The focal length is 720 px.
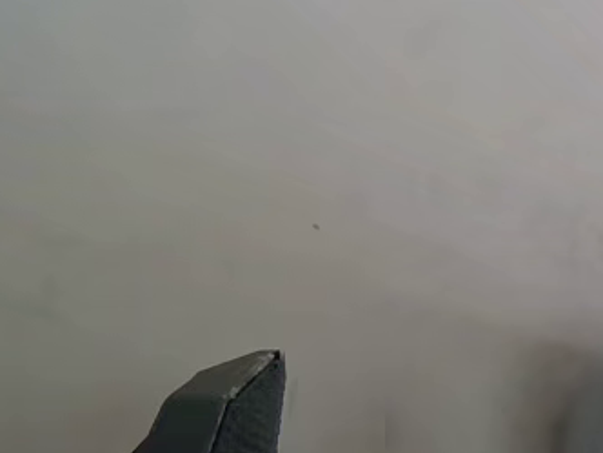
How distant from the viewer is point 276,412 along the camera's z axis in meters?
0.097

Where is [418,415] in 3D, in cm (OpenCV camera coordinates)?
(2.7, 4.3, 15.8)

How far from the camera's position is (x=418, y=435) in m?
0.154

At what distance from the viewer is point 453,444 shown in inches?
6.14

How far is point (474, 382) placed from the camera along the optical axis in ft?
0.556

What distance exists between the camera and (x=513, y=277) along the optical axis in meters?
0.198

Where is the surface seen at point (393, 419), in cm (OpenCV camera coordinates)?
(2.0, 4.3, 15.5)

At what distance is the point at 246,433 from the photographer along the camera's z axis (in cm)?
7.9

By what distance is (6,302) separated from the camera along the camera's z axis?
14.8cm

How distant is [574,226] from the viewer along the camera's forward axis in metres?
0.219

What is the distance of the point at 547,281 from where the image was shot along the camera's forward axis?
20.0 centimetres
